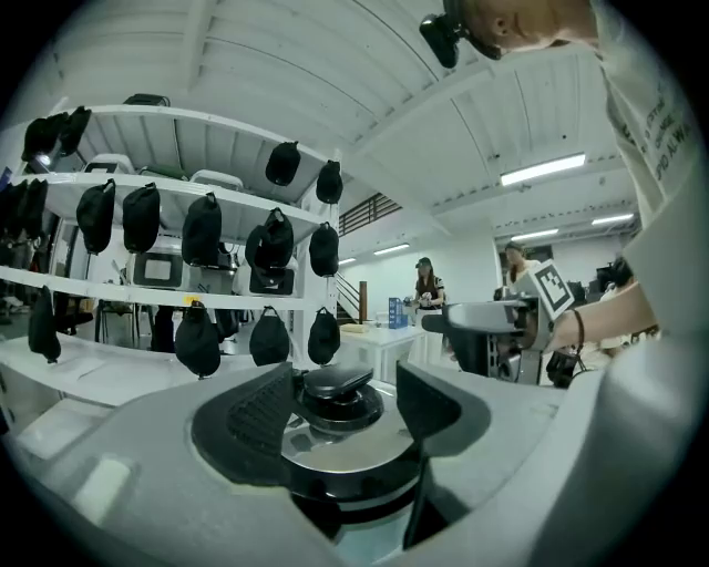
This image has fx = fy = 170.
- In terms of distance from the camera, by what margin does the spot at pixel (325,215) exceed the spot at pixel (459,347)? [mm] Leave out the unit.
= 706
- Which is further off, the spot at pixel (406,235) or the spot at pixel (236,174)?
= spot at pixel (406,235)
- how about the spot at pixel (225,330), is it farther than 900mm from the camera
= Yes
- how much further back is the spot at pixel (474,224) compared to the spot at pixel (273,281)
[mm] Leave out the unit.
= 2827
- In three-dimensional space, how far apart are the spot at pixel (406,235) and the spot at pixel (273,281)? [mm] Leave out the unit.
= 4574
